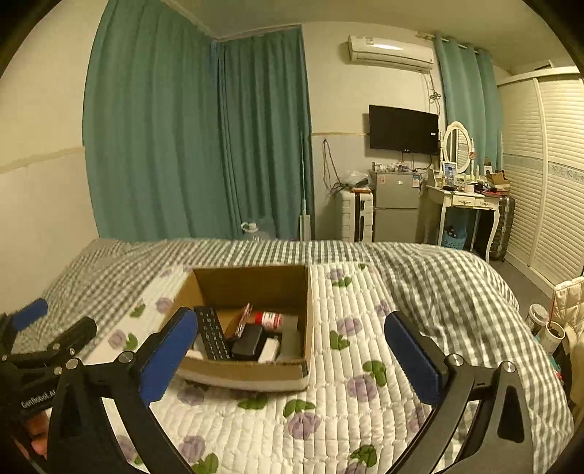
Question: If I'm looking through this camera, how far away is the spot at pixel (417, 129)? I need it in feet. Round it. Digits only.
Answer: 6

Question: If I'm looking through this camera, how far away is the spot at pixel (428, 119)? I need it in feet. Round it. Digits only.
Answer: 5

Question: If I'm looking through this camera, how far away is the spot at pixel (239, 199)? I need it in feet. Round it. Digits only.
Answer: 8

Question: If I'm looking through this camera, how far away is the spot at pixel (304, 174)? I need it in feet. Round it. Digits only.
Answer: 7

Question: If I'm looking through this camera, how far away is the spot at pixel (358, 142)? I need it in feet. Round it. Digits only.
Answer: 6

